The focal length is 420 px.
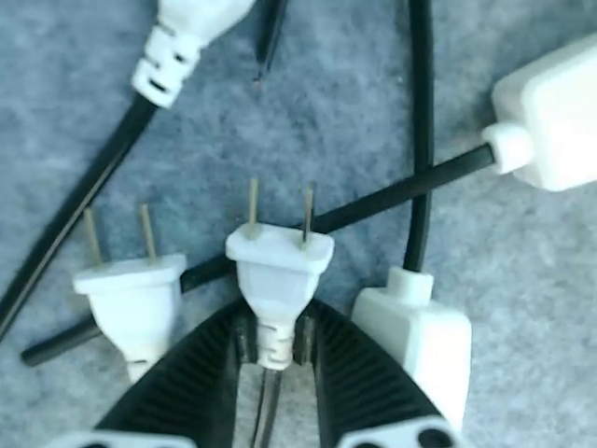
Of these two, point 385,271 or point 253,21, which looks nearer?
point 253,21

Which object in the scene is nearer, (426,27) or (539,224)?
(426,27)

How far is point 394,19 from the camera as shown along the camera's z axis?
106 millimetres

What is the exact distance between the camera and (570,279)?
13.3 centimetres

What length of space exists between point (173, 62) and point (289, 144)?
3.4 cm

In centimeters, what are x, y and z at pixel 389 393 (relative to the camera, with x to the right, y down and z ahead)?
(1.7, 3.5, 8.7)

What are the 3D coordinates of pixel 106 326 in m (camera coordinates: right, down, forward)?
(-0.054, 0.027, 0.112)

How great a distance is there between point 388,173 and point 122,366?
0.329 ft

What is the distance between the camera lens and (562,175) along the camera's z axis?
0.337ft

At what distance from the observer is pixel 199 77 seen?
105 millimetres

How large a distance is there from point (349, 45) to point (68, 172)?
0.264 feet

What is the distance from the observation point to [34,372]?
5.08 inches

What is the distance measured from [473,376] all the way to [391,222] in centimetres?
6.3

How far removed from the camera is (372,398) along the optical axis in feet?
0.282

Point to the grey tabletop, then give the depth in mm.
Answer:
(345, 112), 112 mm

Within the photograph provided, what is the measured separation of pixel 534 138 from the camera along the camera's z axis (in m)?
0.101

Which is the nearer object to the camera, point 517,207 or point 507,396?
point 517,207

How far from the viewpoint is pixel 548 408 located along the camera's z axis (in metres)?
0.151
